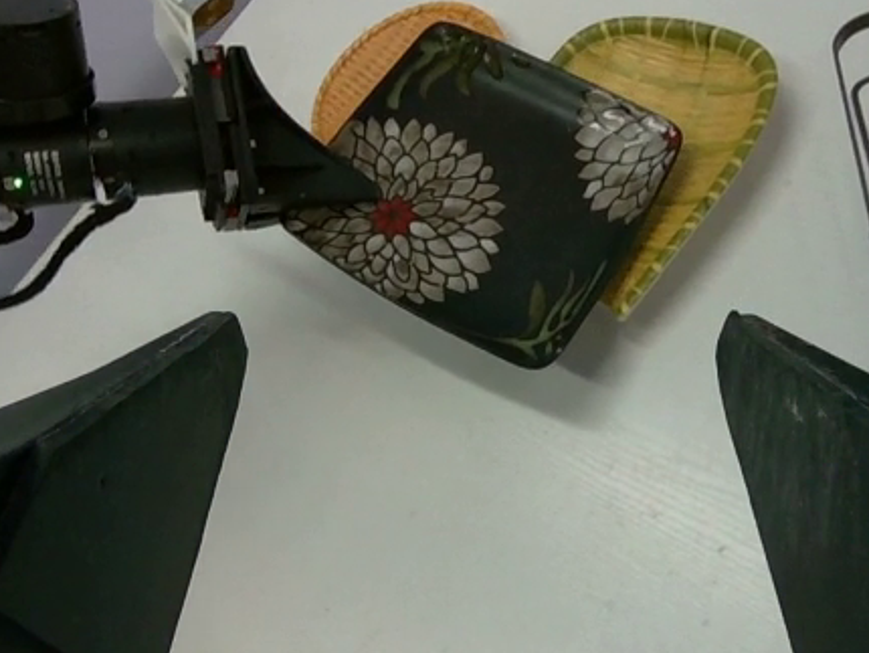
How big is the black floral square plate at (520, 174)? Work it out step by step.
True size ≈ 18.3 cm
Opposite edges: (417, 312), (548, 66)
Size in the image = √((548 − 417)² + (312 − 66)²) = 279 px
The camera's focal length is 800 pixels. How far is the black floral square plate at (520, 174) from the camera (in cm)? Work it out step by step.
Distance = focal length × true size ÷ size in the image = 800 × 18.3 ÷ 279 = 52.5 cm
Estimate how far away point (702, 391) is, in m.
0.436
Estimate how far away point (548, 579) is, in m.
0.418
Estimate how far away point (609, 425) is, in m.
0.448
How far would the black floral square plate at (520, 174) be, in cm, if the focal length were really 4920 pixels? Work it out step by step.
Distance = focal length × true size ÷ size in the image = 4920 × 18.3 ÷ 279 = 322.7 cm
